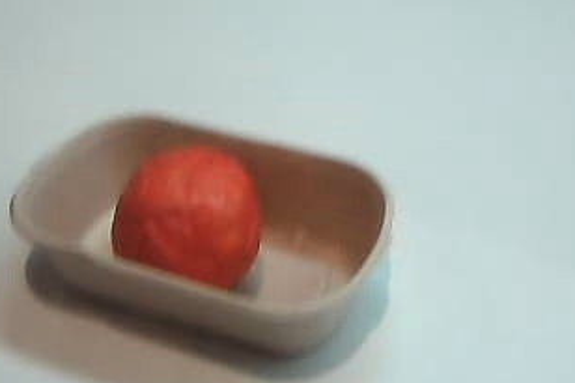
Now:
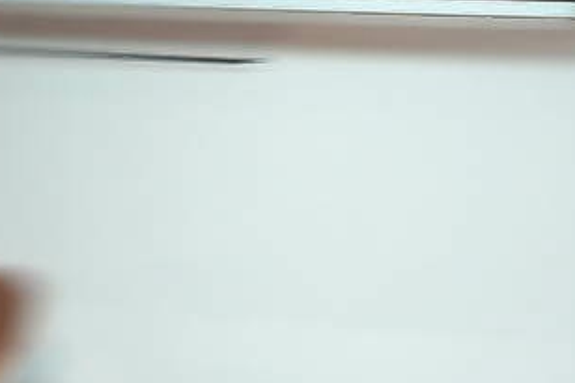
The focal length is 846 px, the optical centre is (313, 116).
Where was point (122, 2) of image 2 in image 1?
out of view
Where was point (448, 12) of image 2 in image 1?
out of view
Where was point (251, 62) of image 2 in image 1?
out of view
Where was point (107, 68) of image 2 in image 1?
out of view
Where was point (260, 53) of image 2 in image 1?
out of view
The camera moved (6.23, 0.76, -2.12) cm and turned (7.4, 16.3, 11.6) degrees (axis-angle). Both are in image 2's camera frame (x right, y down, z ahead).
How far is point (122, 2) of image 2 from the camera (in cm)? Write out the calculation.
In image 1: out of view, so can't triangulate
Estimated depth ≈ 94.8 cm
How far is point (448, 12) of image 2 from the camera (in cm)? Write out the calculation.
In image 1: out of view, so can't triangulate
Estimated depth ≈ 89.1 cm
